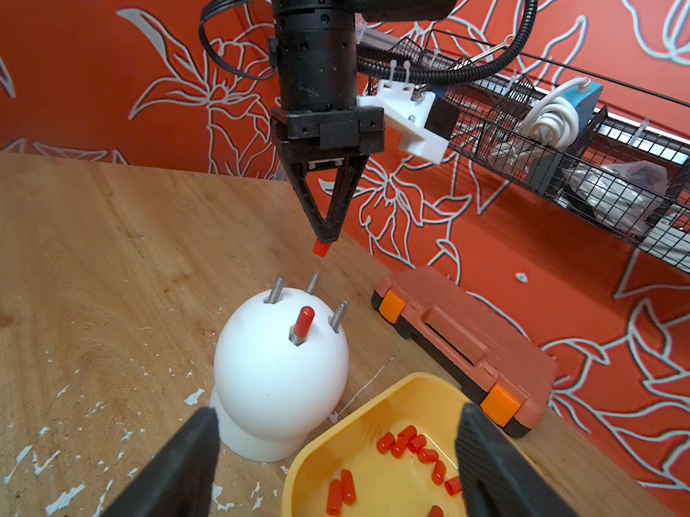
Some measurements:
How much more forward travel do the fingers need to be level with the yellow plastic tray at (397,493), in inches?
Counting only the direction the gripper points, the yellow plastic tray at (397,493) is ahead of the jaw tips by 4.6 inches.
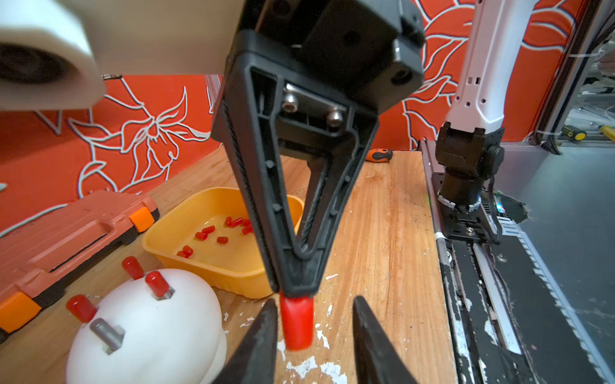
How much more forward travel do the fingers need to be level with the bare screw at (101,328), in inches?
Counting only the direction the gripper points, the bare screw at (101,328) is ahead of the jaw tips by 1.2 inches.
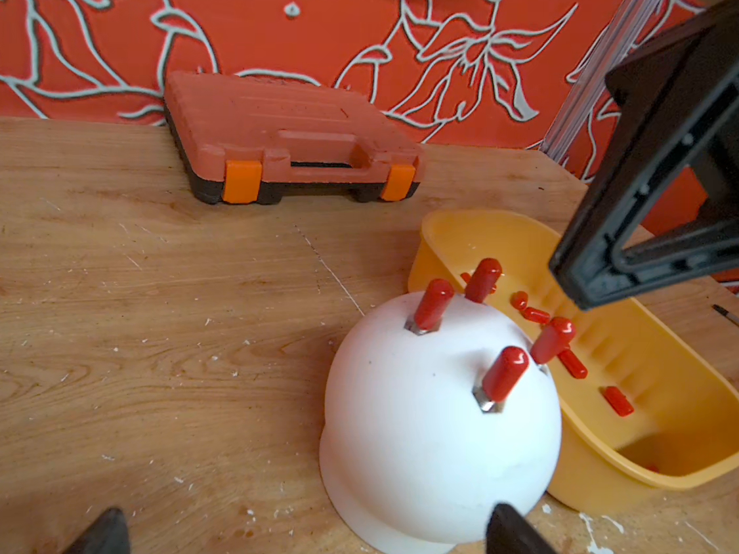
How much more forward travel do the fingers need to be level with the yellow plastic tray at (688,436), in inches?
Counting only the direction the gripper points, the yellow plastic tray at (688,436) is ahead of the jaw tips by 6.9 inches.
